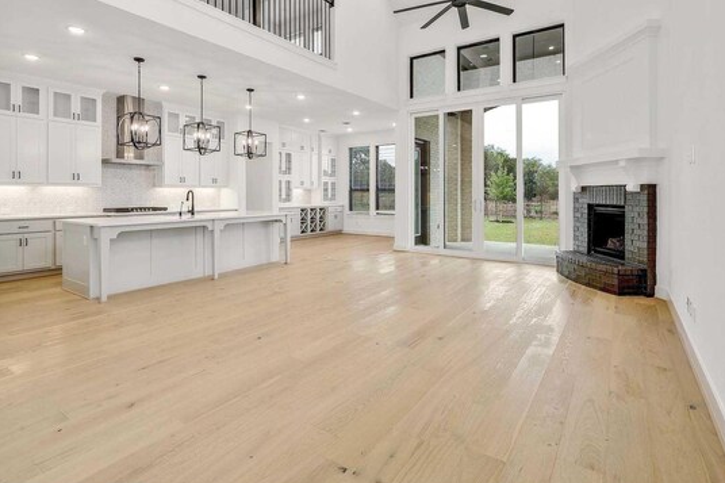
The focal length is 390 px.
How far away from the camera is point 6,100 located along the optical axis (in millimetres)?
5546

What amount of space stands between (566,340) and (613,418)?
3.76 ft

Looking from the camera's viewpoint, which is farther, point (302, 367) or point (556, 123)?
point (556, 123)

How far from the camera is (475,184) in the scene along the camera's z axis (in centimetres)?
691

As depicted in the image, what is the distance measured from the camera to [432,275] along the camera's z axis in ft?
18.3

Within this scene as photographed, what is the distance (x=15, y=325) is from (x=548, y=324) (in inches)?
184

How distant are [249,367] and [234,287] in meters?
2.46

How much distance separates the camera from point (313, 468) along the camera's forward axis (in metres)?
1.65

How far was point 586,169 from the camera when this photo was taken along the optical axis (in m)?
5.17

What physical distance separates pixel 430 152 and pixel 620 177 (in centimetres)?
363

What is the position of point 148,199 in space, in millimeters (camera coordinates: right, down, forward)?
(-4166, -829, 7640)

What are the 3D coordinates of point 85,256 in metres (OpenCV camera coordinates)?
(-3.09, 0.16, 4.43)

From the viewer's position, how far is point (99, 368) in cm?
261

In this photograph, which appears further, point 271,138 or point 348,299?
point 271,138

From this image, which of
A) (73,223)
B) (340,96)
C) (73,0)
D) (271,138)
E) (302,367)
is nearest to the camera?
(302,367)

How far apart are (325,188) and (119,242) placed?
24.1 feet

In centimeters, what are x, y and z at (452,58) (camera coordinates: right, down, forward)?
(166, -339, 711)

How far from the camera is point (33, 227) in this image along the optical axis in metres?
5.62

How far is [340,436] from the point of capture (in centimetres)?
187

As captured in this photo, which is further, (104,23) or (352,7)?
(352,7)

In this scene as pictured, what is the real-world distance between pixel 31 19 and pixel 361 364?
459 cm

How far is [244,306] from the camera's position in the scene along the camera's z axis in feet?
13.3

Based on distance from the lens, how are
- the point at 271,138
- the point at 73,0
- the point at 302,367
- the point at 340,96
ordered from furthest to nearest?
the point at 271,138
the point at 340,96
the point at 73,0
the point at 302,367
